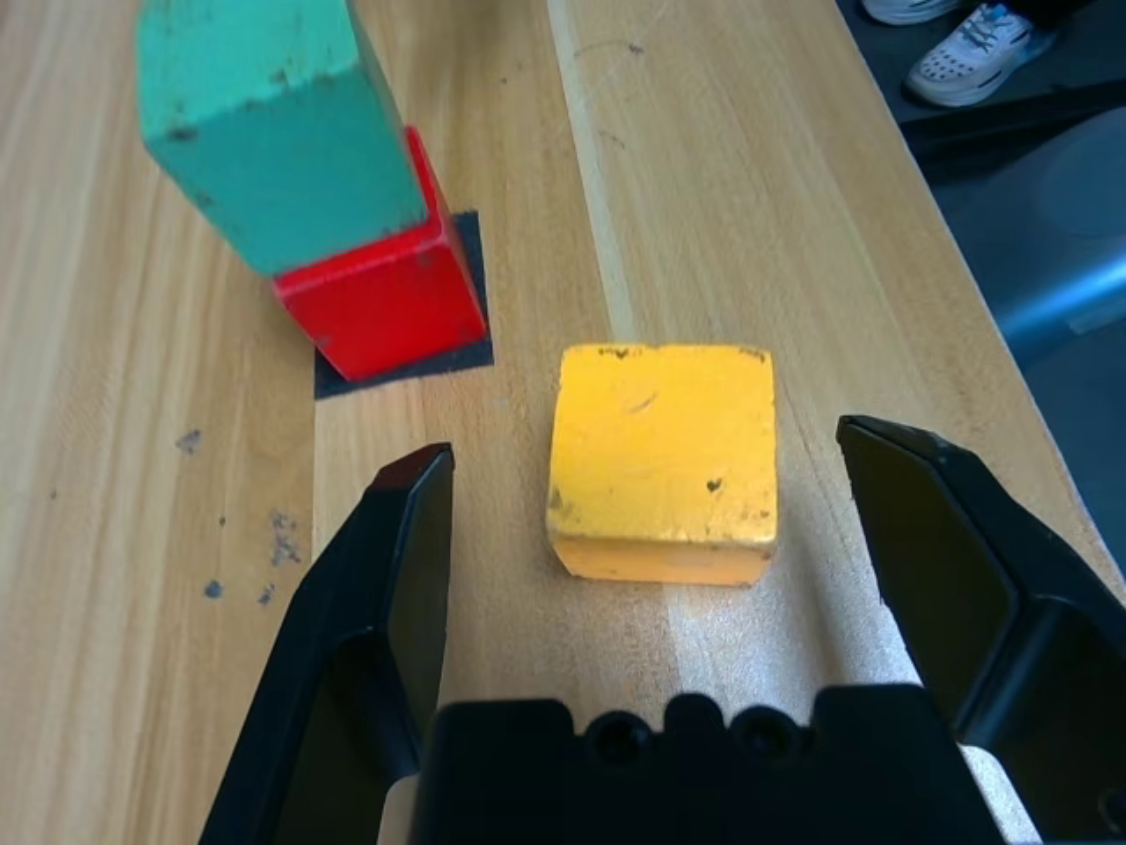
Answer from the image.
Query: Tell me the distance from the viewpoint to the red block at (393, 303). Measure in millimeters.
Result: Roughly 164 millimeters.
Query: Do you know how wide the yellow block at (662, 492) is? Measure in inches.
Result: Something like 1.6 inches.
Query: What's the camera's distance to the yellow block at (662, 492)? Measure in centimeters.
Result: About 13.0 centimeters from the camera.
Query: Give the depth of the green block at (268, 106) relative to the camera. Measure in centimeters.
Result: That's 11.6 centimeters.
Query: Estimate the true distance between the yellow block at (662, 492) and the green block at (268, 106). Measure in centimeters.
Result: My estimate is 9.5 centimeters.
